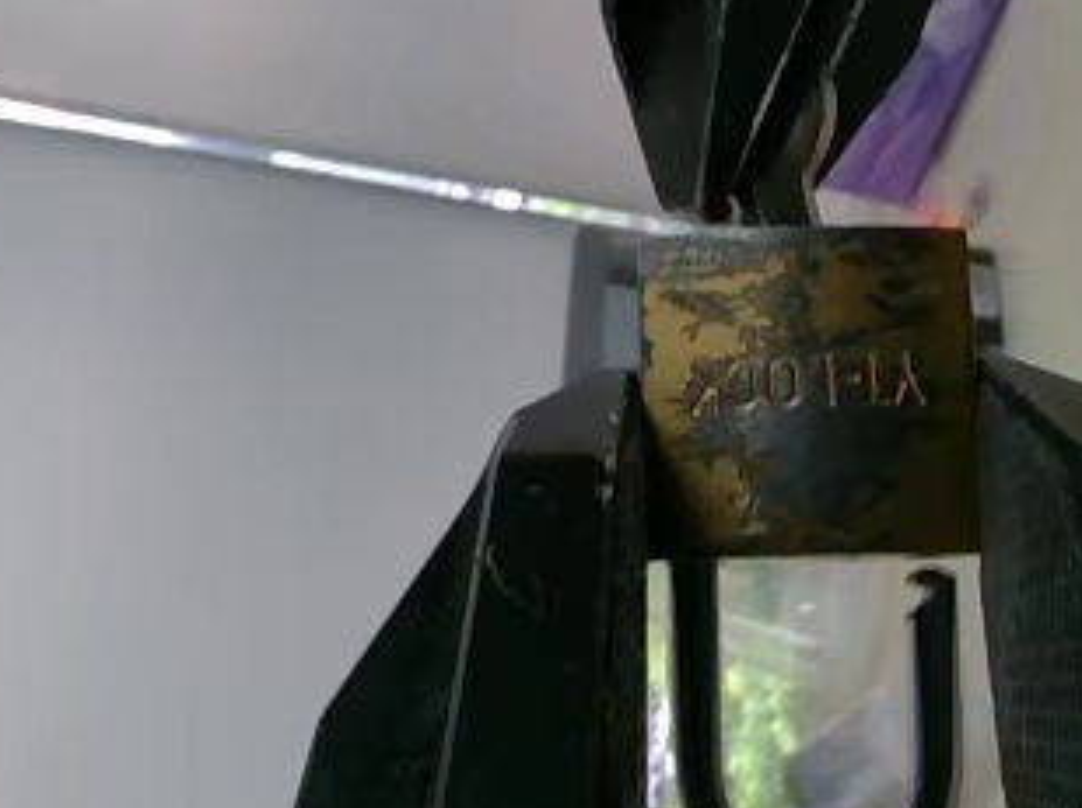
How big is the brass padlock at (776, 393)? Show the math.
Actual size ≈ 2.3 cm
Edges: (644, 397), (976, 389)
Size in pixels = √((976 - 644)² + (397 - 389)²) = 332 px
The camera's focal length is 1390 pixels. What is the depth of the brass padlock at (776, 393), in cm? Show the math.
Depth = focal length × actual size / size in pixels = 1390 × 2.3 / 332 = 9.6 cm
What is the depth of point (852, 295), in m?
0.098
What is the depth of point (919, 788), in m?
0.108
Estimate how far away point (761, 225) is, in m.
0.107
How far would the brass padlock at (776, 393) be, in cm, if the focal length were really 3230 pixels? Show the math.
Depth = focal length × actual size / size in pixels = 3230 × 2.3 / 332 = 22.4 cm
